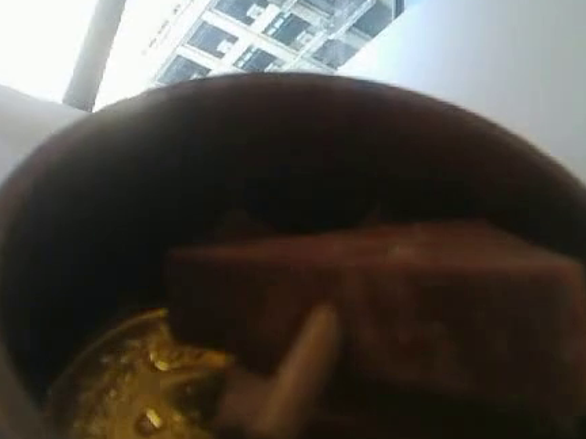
Depth of pixel (46, 57) minus depth of pixel (236, 342)? In mm, please. No need to be exact. Answer in JSON.
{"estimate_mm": 1021}

Please compare pixel (482, 22) and pixel (35, 27) and say which is nearer to the camera. Answer in JSON.
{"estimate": "pixel (482, 22)"}

From where this photo was taken, how far away is pixel (472, 107)? In mm, please. No need to be exact. Answer in JSON.
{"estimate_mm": 423}

quick q: pixel (71, 118) under 770 millimeters from the cam? Answer in JSON.
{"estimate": true}

Distance of pixel (8, 164) from camera < 1000 millimeters? Answer in JSON.
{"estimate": true}

If you measured straight from pixel (46, 57) to pixel (8, 164) with a ruler, what would you get? In mm, please. No need to be exact. Answer in JSON.
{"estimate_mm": 659}

